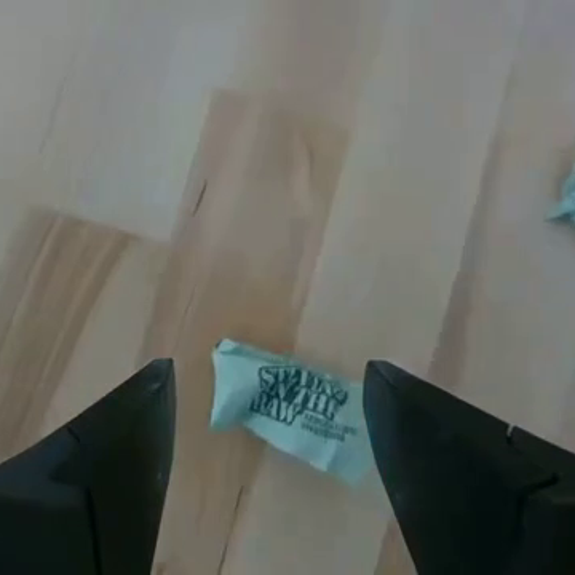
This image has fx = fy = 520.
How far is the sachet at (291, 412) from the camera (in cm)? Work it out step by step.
Physical span ~ 2.6 cm
Edges: (279, 449), (309, 365)
Apparent span = sqrt((309 - 279)**2 + (449 - 365)**2) = 89 px
Depth = focal length * physical span / apparent span = 520 * 2.6 / 89 = 15.2 cm
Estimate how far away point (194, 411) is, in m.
0.153
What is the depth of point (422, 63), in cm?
16.0
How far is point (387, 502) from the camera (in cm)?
16.0
